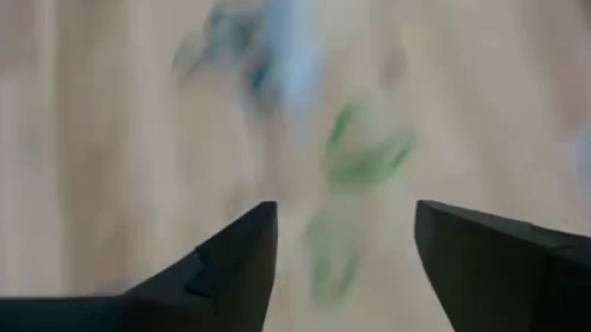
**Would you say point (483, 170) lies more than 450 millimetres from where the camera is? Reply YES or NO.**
NO.

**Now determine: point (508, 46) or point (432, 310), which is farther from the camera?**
Point (508, 46).

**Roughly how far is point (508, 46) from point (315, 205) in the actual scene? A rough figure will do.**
240 millimetres.

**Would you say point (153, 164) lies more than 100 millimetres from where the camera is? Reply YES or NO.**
YES.

